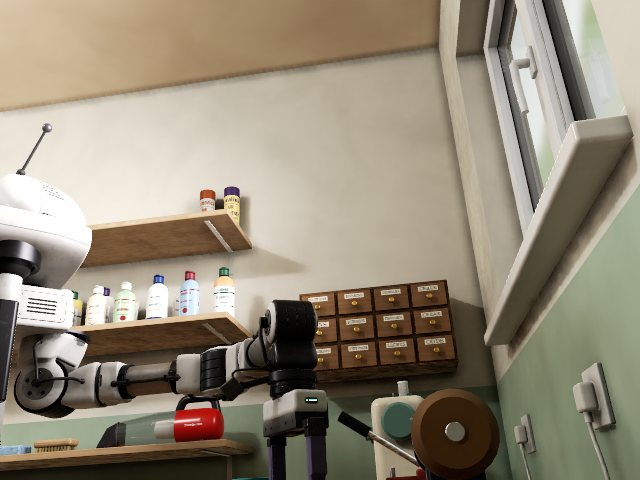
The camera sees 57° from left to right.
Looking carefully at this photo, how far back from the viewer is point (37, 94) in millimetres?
2503

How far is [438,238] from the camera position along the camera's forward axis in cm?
205.1

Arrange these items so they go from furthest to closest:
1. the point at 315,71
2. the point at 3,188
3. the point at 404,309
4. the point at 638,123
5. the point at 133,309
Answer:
1. the point at 315,71
2. the point at 133,309
3. the point at 404,309
4. the point at 3,188
5. the point at 638,123

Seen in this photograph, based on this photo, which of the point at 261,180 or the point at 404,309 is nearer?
the point at 404,309

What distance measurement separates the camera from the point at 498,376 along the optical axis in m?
1.783

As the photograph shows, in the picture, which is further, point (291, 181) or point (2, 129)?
point (2, 129)

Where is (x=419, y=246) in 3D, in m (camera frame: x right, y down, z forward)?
(0.345, 0.023, 2.051)

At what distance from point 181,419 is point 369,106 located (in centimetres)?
133.7

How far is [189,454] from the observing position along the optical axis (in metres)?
1.771

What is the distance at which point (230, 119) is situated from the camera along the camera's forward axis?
238.8cm

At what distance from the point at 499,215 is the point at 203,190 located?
1074 millimetres

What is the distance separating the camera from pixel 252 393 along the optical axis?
6.370 ft

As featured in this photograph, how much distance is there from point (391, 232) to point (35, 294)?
1249 millimetres

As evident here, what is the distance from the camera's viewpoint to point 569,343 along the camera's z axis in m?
0.976

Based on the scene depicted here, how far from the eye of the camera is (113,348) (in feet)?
6.556

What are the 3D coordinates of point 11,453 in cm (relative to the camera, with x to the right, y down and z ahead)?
(-90.3, 62.5, 173.1)

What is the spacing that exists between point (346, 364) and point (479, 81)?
0.981 metres

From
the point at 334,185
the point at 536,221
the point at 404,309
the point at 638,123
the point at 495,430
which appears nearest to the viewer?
the point at 638,123

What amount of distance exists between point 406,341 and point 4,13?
1.792 metres

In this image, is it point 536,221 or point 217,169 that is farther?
point 217,169

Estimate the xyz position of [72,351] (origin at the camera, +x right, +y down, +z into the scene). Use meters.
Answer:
(-0.507, 0.228, 1.210)

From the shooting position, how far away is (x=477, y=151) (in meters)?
1.784

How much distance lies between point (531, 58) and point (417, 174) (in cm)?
95.1
